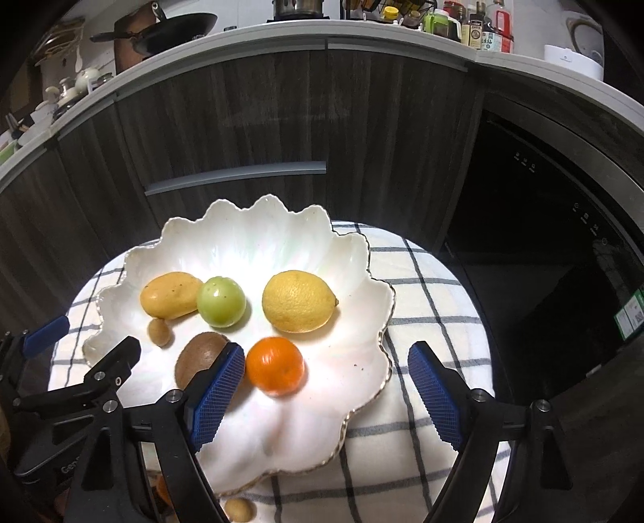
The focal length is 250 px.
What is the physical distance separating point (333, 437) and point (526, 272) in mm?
519

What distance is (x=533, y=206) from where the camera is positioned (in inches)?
14.06

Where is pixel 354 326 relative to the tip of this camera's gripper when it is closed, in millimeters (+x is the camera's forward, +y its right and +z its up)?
(80, 23, -6)

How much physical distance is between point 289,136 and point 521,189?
0.566m

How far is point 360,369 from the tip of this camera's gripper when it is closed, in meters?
0.061

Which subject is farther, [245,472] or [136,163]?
[136,163]

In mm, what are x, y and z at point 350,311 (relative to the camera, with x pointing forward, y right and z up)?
(219, 22, -32)

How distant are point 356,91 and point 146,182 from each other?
26.42 inches

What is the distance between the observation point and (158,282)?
21.8 cm

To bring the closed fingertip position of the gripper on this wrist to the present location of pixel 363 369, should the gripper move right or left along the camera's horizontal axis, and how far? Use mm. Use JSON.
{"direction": "right", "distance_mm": 26}

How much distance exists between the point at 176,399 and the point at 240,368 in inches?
1.71

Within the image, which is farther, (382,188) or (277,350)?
(382,188)

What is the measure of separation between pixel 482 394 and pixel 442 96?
2.235ft

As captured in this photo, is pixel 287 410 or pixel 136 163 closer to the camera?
pixel 287 410

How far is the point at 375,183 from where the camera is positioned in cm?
67.0

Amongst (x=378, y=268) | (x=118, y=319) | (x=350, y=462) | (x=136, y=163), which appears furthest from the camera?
(x=136, y=163)

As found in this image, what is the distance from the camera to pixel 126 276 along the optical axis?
0.696 ft

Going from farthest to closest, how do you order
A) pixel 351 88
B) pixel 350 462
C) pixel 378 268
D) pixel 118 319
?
pixel 351 88 → pixel 378 268 → pixel 118 319 → pixel 350 462

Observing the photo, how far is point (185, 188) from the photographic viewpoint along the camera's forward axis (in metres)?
0.632

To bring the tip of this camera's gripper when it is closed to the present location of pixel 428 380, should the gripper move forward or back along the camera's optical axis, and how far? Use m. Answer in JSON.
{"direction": "back", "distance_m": 0.040}

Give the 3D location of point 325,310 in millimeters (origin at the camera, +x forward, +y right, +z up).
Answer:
(203, -1, -28)

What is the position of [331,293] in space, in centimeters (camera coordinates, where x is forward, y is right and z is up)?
(20.8, 0.4, -1.5)

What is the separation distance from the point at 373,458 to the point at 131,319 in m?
0.275

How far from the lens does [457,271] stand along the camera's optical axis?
71.6 centimetres

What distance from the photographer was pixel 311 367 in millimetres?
206

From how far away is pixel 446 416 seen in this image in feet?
0.229

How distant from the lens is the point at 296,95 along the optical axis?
476 mm
